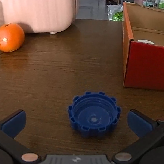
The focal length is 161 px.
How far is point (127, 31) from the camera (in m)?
0.19
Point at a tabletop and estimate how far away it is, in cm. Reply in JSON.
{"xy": [56, 68], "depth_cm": 25.0}
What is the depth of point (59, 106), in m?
0.19
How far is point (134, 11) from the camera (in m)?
0.34
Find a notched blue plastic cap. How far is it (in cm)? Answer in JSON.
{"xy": [94, 114], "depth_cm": 16.2}
